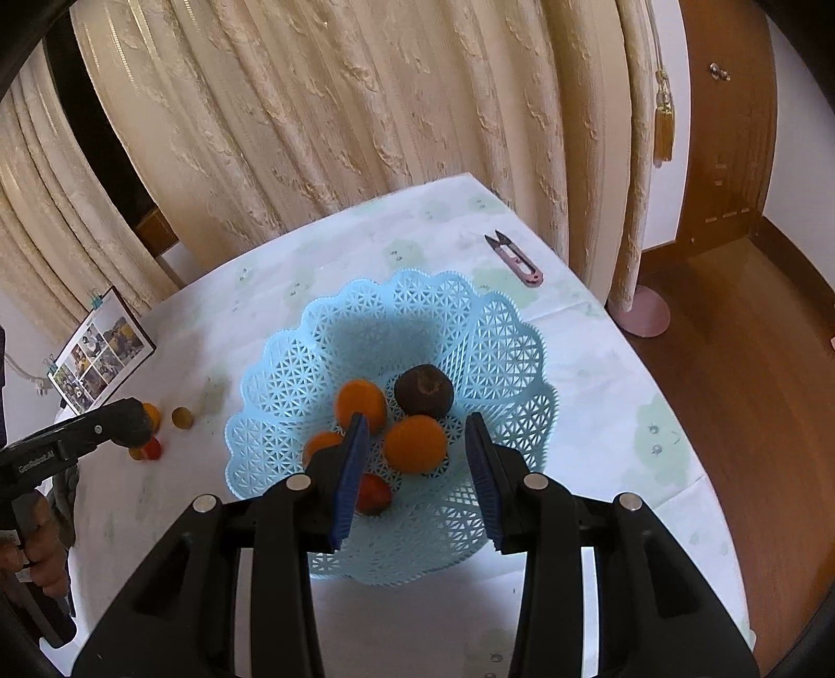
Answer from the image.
Depth-wise, which is further back, the dark fruit located at [424, 389] or the red tomato located at [152, 450]? red tomato
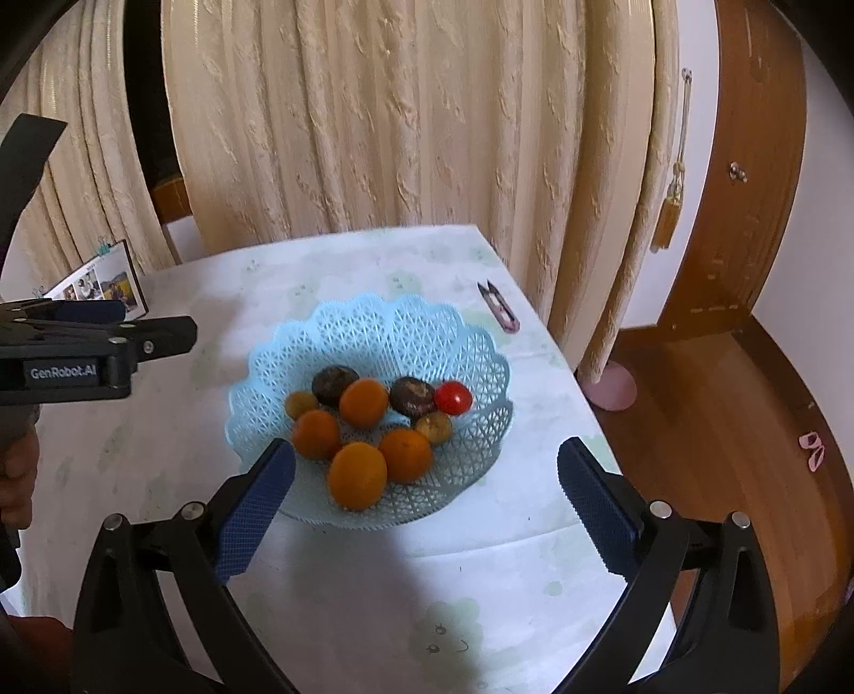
Depth-wise, which is further back, the red tomato located at [452, 399] or the light blue lattice basket located at [387, 340]? light blue lattice basket
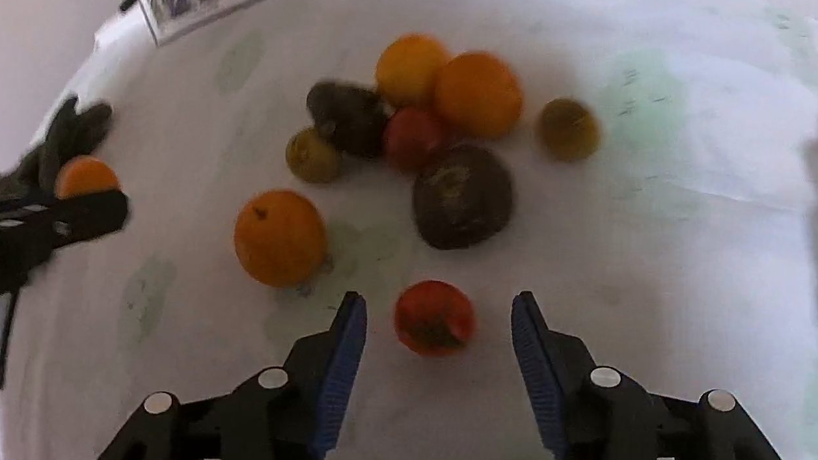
Depth-wise, which is further back, the small red tomato located at [433, 317] or the orange fruit located at [278, 232]? orange fruit
